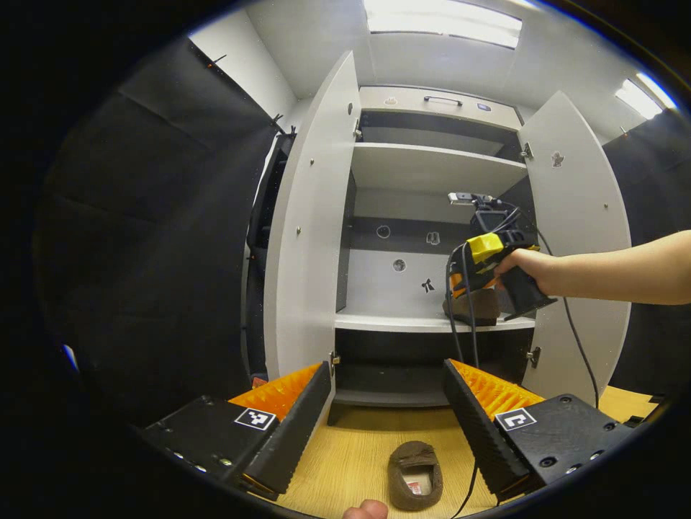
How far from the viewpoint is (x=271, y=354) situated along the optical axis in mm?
190

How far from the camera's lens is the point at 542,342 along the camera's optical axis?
1.022 ft

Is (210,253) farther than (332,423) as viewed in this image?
Yes

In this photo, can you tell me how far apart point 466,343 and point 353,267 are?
0.453 metres

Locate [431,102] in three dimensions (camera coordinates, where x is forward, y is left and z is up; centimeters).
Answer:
(49.0, -22.0, 52.7)

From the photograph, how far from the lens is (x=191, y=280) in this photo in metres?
0.735

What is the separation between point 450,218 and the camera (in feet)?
2.230

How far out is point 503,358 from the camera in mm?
462

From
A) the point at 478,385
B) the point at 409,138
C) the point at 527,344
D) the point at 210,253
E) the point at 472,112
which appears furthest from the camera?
the point at 210,253

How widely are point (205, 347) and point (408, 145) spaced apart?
3.458ft

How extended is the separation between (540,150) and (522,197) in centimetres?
16.6

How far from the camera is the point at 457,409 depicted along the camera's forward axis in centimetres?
9.0

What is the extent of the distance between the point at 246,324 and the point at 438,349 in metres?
0.872

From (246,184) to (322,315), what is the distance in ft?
3.139

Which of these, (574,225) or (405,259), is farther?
(405,259)

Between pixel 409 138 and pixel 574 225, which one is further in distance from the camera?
pixel 409 138

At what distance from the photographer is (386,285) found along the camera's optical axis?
71.2 centimetres

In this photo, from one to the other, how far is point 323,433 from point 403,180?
31.88 inches

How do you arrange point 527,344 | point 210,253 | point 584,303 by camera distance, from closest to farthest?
point 584,303
point 527,344
point 210,253

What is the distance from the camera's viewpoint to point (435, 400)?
0.368 m

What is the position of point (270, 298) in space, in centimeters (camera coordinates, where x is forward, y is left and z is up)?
(19.5, 6.8, -3.9)

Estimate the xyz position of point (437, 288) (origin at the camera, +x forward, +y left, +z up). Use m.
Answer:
(0.681, -0.291, -0.106)

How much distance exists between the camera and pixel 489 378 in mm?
93
